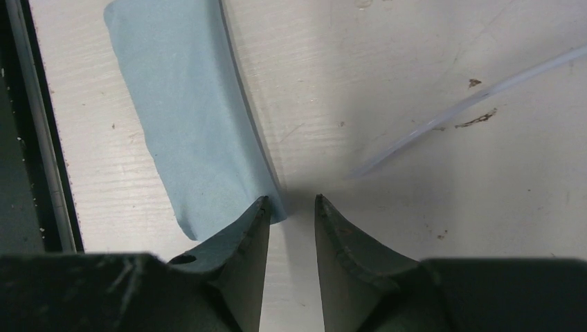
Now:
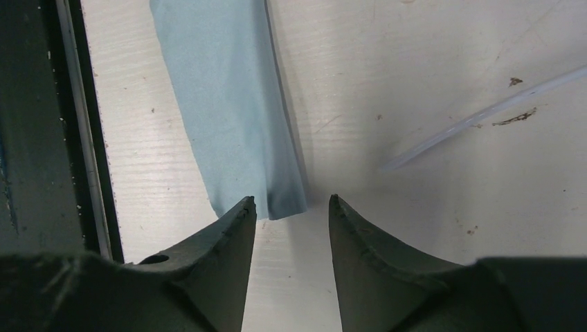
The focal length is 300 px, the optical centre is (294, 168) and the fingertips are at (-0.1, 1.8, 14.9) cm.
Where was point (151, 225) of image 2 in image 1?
[118, 246]
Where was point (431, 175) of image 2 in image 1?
[398, 181]
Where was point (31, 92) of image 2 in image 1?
out of view
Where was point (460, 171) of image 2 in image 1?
[426, 176]
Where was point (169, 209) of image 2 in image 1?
[136, 227]
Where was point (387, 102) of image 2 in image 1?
[349, 109]
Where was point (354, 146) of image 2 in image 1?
[319, 155]
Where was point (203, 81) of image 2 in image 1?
[162, 94]
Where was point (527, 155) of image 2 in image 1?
[491, 156]
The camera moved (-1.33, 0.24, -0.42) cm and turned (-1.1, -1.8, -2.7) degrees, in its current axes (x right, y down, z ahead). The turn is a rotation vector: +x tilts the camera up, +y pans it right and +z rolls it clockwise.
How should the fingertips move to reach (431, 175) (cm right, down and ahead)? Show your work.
In image 1: (398, 181)
Lens distortion: small
Without the rotation = (398, 181) rotated by (1.1, 1.8, 2.7) degrees = (408, 181)
Parallax in x = 408 − 431 = -23 px
Pixels from centre = 408 − 294 = 114 px
Depth = (focal length × move right − pixels from centre × move ahead) ÷ parallax = (300 × (-1.33) − 114 × (-0.42)) ÷ (-23) = (-399 − (-47.88)) ÷ (-23) = -351.12 ÷ (-23) = 15.3 cm
Right of the camera = (x − centre x) × depth ÷ focal length = (431 − 294) × 15.3 ÷ 300 = 7.0 cm
Down from the camera = (y − centre y) × depth ÷ focal length = (175 − 168) × 15.3 ÷ 300 = 0.4 cm
Offset = (right, down, depth) − fingertips = (7.0, 0.4, 15.3) − (-0.1, 1.8, 14.9) = (7.1, -1.4, 0.4) cm
Between the fingers? no
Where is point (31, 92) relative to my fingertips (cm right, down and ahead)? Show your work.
In image 1: out of view, so can't triangulate
Estimated depth ≈ 20.8 cm
Right of the camera ≈ -18.5 cm
Down from the camera ≈ -5.4 cm
Offset = (right, down, depth) − fingertips = (-18.5, -5.4, 20.8) − (-0.1, 1.8, 14.9) = (-18.4, -7.2, 5.9) cm
Between the fingers? no
